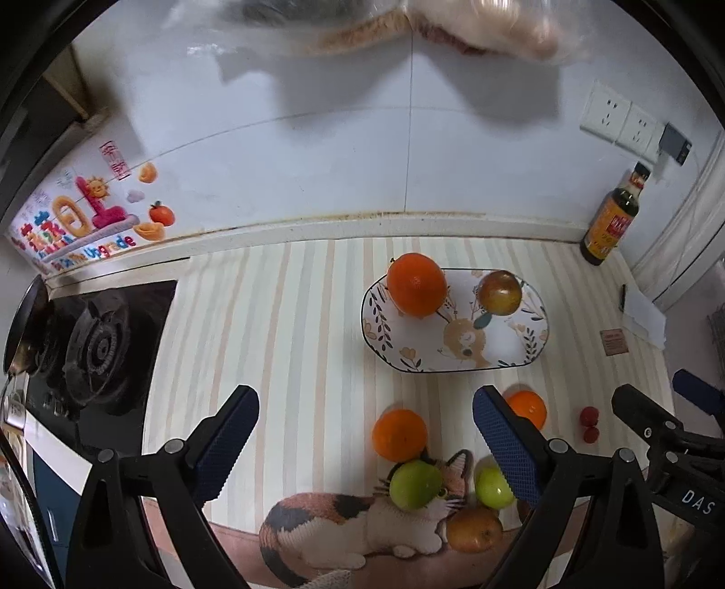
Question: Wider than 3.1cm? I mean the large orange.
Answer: yes

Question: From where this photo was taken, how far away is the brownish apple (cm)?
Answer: 34.4

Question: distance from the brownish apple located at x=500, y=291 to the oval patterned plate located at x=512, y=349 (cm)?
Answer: 8.6

